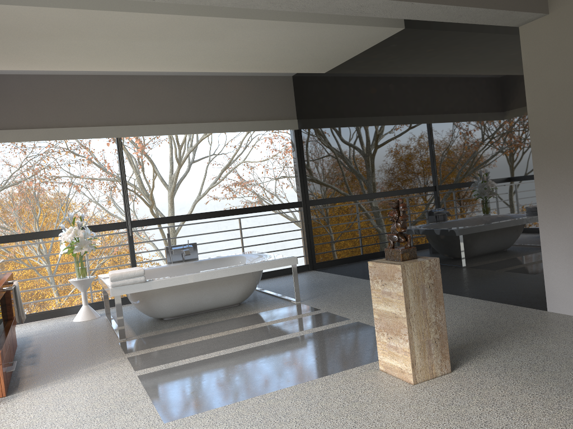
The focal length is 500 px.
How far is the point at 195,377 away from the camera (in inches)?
134

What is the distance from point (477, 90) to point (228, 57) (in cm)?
267

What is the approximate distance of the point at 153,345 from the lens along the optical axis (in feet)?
14.2

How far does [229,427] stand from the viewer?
2575mm

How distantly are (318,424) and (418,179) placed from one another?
10.9 feet

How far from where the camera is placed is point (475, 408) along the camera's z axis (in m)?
2.48

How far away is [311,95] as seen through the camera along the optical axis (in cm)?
710

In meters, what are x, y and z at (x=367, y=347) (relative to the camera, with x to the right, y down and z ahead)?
(0.60, 1.01, 3.63)

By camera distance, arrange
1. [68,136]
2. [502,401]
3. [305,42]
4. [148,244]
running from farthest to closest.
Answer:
1. [148,244]
2. [68,136]
3. [305,42]
4. [502,401]

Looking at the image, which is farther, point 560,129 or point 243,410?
point 560,129

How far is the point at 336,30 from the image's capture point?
501 centimetres

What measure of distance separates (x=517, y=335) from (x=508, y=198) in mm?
1262

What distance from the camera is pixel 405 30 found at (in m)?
5.19

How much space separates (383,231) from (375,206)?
32 cm

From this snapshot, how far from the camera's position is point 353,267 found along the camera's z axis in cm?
659

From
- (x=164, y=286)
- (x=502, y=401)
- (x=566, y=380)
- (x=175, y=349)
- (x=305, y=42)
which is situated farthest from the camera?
(x=305, y=42)

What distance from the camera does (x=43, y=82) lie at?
6105mm

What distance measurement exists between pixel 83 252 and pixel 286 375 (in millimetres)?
3414

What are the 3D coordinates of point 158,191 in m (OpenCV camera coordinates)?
(-2.14, -0.30, 8.28)

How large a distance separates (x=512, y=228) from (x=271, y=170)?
577 cm

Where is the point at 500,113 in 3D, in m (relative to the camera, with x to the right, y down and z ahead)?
(1.83, -0.82, 4.23)

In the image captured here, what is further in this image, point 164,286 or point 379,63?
point 379,63
